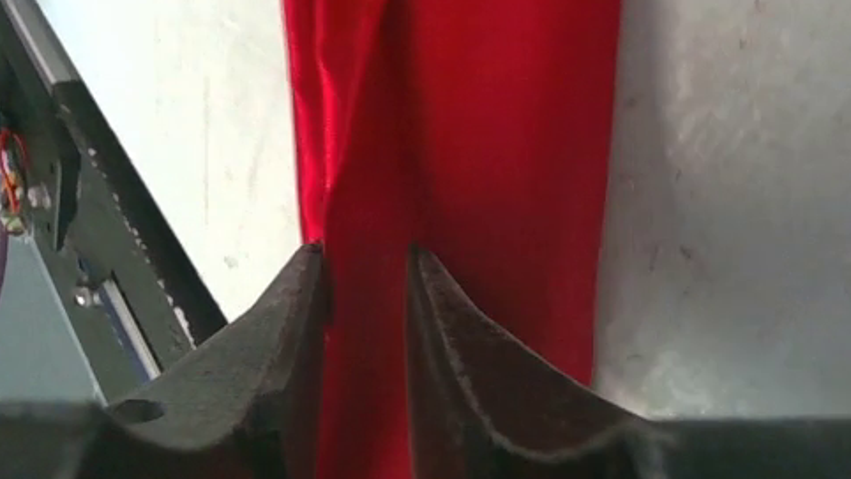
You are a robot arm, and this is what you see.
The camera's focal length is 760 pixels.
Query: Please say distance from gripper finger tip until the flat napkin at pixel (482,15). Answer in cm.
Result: 5.2
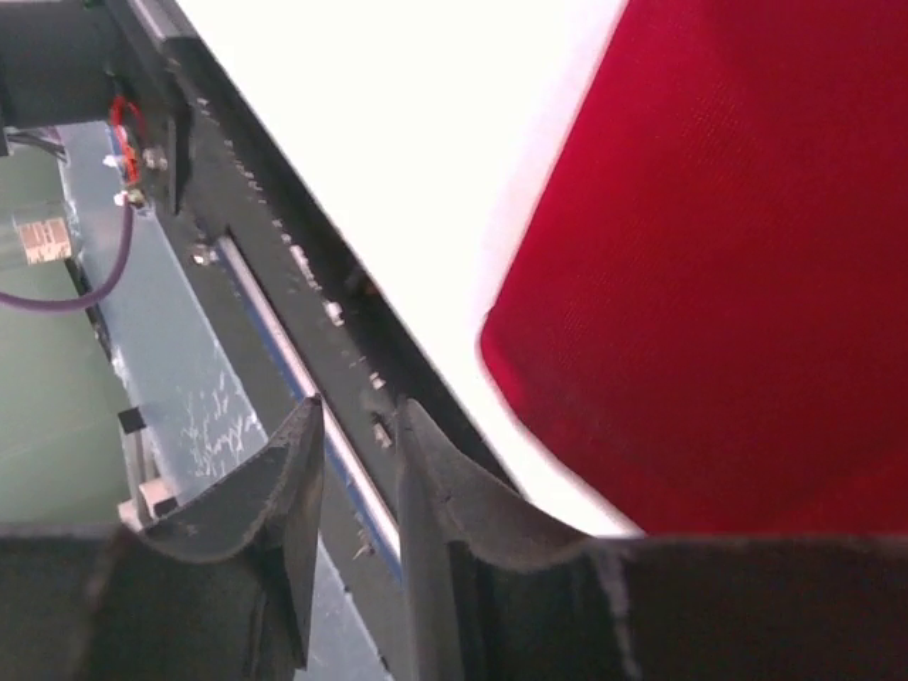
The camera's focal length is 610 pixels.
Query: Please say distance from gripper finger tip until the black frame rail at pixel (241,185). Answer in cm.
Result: 14.0
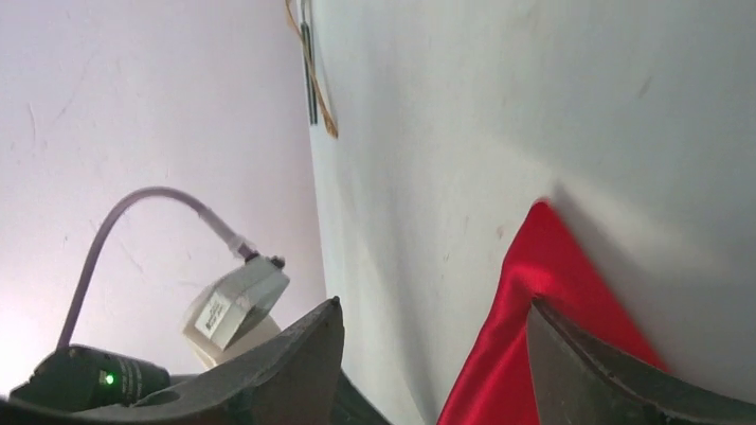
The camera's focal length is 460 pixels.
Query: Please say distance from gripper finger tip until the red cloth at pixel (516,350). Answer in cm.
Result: 3.7
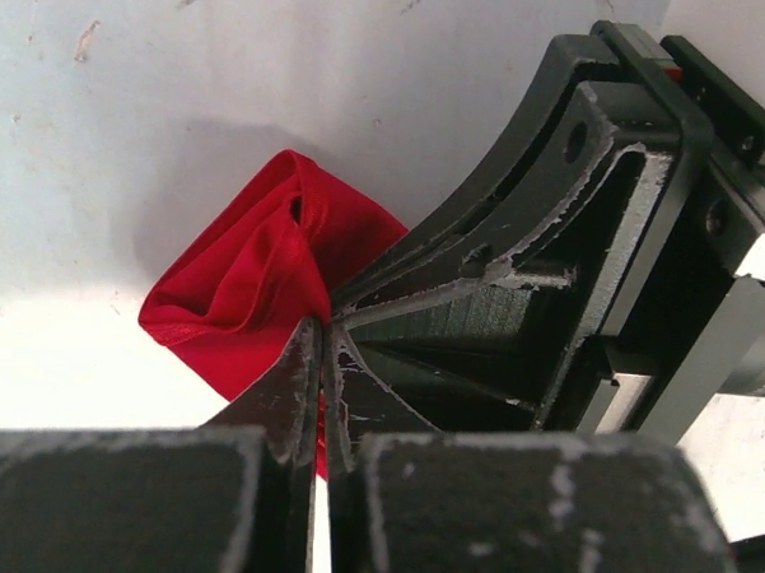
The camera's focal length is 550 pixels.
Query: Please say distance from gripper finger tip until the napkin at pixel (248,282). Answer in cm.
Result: 2.5
